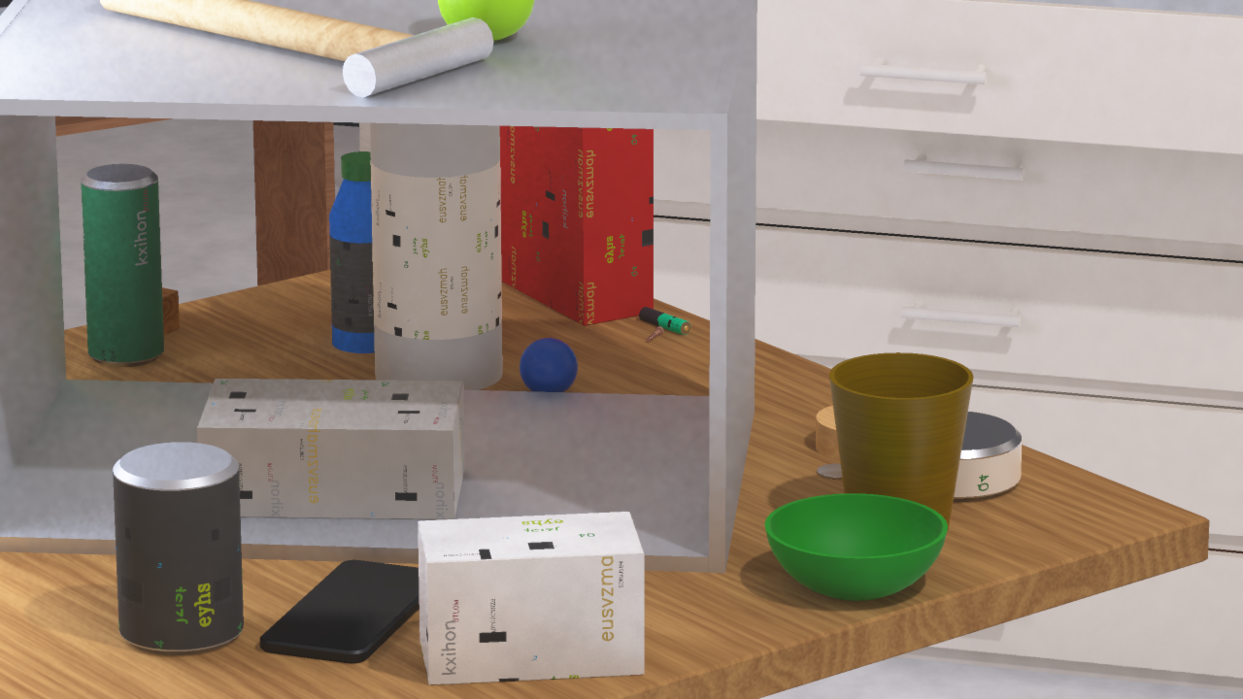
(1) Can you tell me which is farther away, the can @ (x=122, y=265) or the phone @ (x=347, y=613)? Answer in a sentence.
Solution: That's the can.
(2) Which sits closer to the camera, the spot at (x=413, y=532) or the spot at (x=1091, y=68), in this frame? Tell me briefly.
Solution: Closer: the spot at (x=413, y=532)
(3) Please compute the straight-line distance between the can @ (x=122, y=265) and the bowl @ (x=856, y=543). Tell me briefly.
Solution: approx 0.62 meters
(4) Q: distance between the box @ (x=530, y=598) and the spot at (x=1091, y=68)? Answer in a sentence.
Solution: It's about 1.46 meters.
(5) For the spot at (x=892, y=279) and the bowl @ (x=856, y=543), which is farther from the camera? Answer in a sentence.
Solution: The spot at (x=892, y=279) is farther.
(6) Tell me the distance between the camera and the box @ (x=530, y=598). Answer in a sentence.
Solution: The camera is 2.76 meters from the box @ (x=530, y=598).
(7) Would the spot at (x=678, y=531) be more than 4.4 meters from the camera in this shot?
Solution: no
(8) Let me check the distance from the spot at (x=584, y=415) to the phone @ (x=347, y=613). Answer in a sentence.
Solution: They're about 0.38 meters apart.
